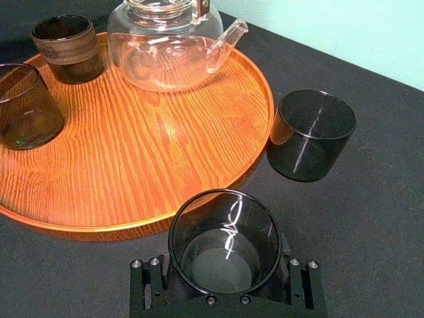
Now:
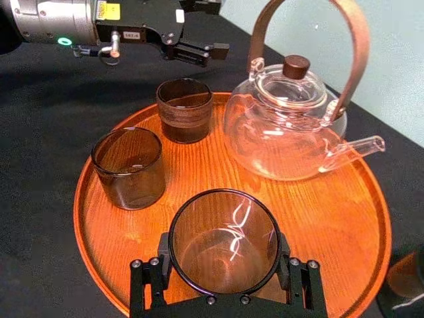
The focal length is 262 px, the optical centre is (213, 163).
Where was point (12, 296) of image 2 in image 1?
out of view
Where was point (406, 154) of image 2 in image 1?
[290, 52]
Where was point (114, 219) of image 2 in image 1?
[13, 160]
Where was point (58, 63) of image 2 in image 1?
out of view
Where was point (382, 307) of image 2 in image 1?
[272, 162]
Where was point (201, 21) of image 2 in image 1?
out of view
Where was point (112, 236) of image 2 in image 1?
[14, 174]
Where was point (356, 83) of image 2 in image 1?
out of view
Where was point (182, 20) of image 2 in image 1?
out of view
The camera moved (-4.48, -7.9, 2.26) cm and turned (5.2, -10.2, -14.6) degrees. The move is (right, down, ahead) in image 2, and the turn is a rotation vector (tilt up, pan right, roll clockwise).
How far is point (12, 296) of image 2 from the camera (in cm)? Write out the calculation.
Match in image 1: out of view, so can't triangulate
Estimated depth ~ 21.4 cm
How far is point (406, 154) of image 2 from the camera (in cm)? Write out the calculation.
Match in image 1: (290, 52)
Lens distortion: small
With the camera's turn undone = (290, 52) rotated by (-5.2, 10.2, 14.6) degrees = (365, 101)
Shift in y = 101 - 154 = -53 px
Pixels from centre = 101 - 163 = -62 px
Depth = (focal length * move down - pixels from centre * move ahead) / shift = (262 * (-7.9) - (-62) * 2.26) / (-53) = (-2069.8 - (-140.12)) / (-53) = -1929.68 / (-53) = 36.4 cm
